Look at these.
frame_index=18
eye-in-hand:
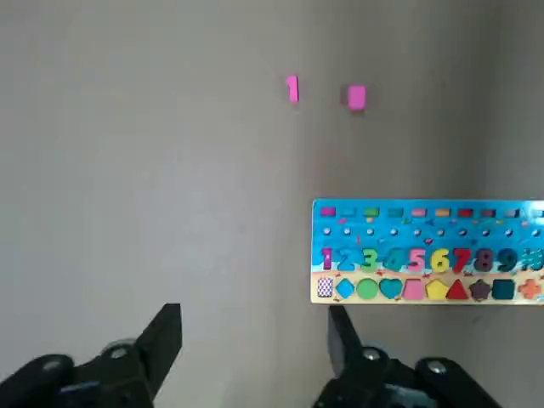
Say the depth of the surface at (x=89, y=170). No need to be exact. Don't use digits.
Fifty-three centimetres

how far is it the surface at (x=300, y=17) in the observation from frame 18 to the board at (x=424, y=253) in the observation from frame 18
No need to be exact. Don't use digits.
Forty-two centimetres

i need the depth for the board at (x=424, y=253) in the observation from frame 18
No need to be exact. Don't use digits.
Fifty-four centimetres

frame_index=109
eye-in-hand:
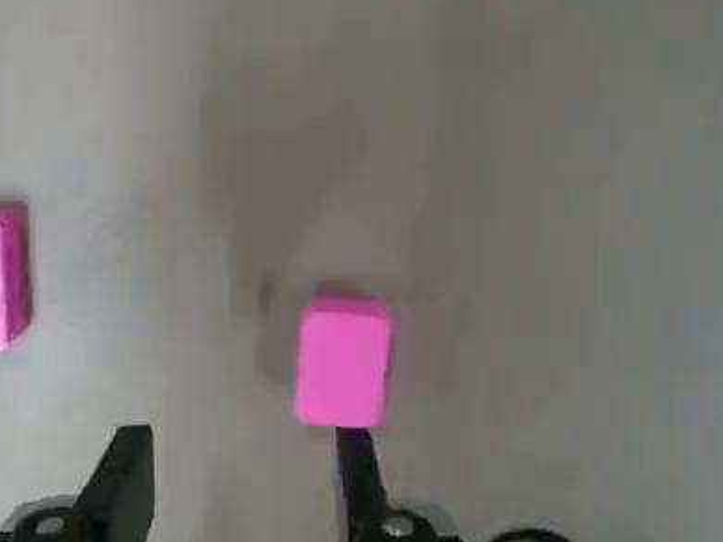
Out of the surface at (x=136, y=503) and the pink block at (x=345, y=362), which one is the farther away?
The pink block at (x=345, y=362)

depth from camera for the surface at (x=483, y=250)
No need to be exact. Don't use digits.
Twenty centimetres

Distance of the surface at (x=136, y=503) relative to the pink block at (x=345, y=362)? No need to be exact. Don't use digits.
Seven centimetres

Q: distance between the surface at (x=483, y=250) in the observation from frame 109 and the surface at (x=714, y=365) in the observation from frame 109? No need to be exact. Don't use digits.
Seven centimetres

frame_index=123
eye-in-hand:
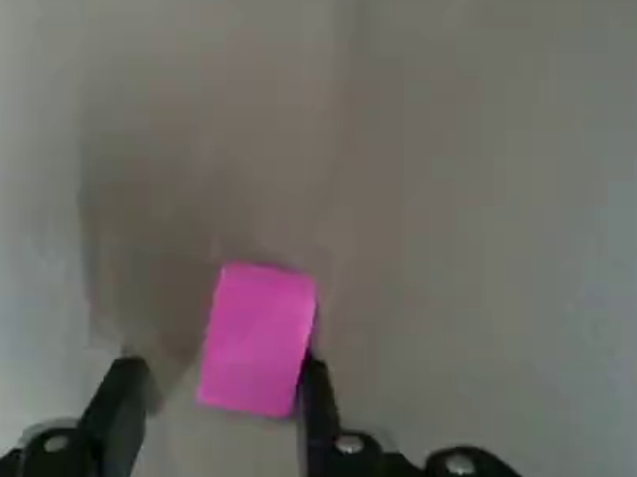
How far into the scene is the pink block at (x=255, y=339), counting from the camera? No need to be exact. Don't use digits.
Fourteen centimetres

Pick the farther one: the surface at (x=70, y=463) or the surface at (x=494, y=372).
The surface at (x=494, y=372)

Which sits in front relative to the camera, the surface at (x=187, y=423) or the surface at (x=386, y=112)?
The surface at (x=386, y=112)

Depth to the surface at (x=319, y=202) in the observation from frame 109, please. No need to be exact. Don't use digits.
Nineteen centimetres

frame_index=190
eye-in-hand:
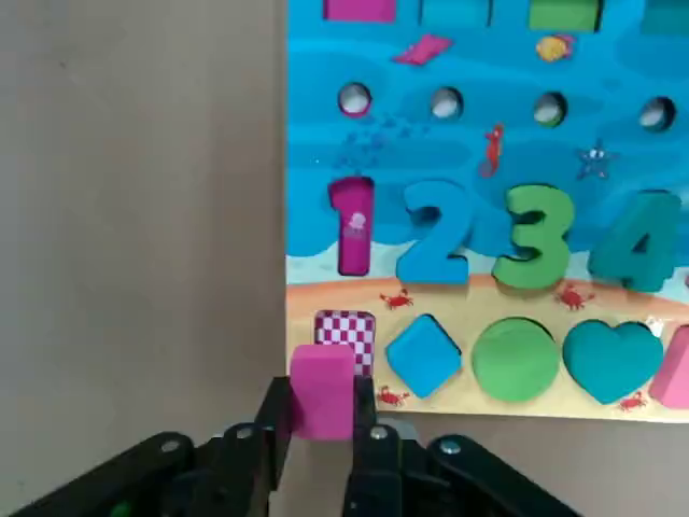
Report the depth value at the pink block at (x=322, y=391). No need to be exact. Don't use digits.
Fifteen centimetres

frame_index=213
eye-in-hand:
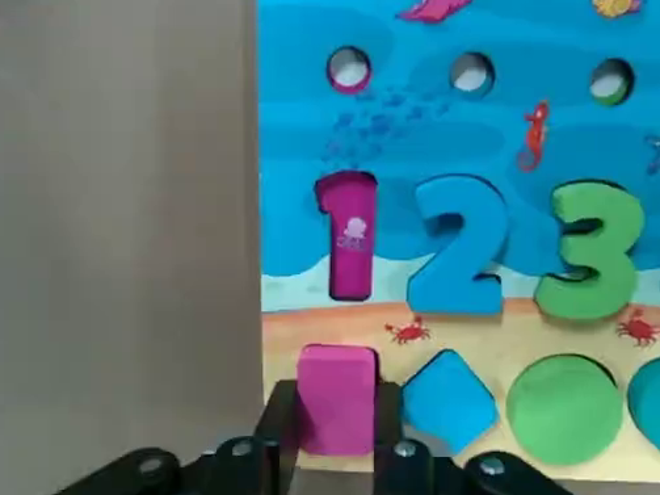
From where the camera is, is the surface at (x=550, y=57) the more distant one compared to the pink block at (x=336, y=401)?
No

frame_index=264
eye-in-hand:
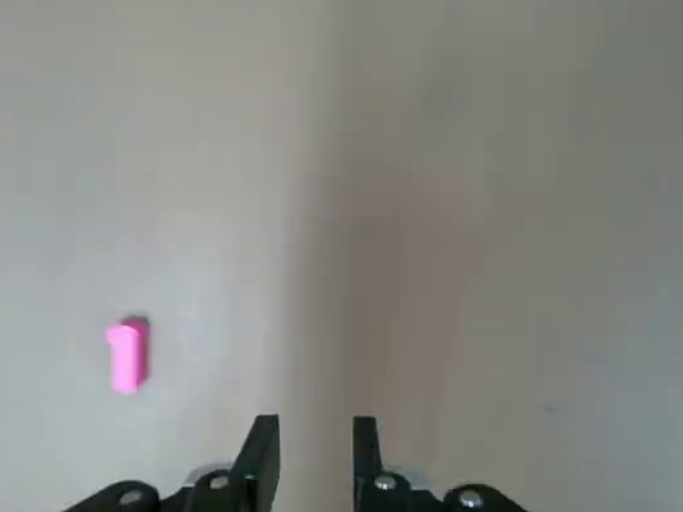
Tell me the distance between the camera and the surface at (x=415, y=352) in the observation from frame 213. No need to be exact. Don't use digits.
Fifteen centimetres

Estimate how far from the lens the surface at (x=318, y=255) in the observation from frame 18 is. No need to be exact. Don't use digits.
Fifty-five centimetres

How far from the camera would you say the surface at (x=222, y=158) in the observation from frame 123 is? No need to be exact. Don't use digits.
Fourteen centimetres

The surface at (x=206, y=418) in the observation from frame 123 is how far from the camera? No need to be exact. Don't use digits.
Sixteen centimetres

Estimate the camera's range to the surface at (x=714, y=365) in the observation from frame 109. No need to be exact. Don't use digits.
Twenty-one centimetres

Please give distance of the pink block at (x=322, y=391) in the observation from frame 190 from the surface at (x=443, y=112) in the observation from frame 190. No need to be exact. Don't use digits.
Eleven centimetres

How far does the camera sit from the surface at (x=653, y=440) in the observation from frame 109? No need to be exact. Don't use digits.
Twenty-two centimetres

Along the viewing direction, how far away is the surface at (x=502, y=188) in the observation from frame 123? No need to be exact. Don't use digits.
Fifteen centimetres

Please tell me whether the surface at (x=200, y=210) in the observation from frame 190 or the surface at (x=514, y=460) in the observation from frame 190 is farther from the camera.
The surface at (x=514, y=460) in the observation from frame 190

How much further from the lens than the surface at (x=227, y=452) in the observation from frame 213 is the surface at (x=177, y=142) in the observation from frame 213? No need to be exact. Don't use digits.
Four centimetres

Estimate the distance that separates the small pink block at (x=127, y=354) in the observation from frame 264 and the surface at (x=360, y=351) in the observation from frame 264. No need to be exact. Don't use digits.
Thirteen centimetres

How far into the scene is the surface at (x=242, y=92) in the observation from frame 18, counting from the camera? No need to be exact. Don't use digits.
Fifty-one centimetres

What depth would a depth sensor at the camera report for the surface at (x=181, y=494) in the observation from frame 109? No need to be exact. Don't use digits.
Twenty-two centimetres

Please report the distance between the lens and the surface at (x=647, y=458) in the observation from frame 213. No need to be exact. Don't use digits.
Fifteen centimetres

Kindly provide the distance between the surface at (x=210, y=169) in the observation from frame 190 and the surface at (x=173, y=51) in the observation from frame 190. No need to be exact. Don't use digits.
Four centimetres

